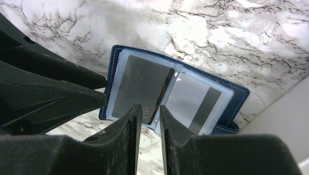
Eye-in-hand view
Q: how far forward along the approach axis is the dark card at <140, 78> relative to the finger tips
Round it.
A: 4 cm
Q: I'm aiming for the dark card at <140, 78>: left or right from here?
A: left
